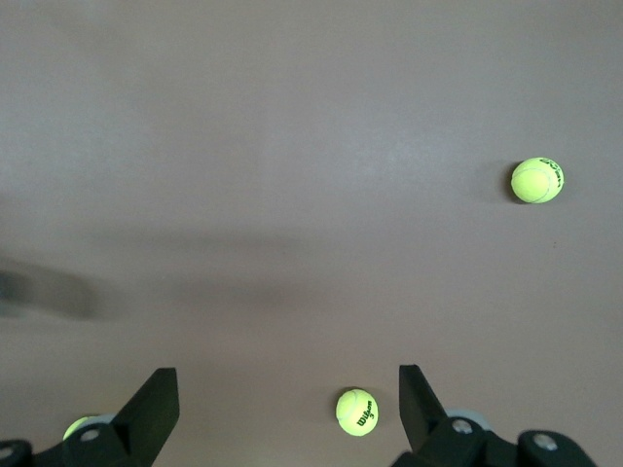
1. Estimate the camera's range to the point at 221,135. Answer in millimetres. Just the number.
594
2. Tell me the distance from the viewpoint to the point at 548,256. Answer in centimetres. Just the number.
59.8
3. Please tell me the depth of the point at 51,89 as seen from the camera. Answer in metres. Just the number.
0.596
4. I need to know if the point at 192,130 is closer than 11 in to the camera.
No
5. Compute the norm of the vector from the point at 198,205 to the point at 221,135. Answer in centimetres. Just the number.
11.8
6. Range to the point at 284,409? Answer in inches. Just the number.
25.6
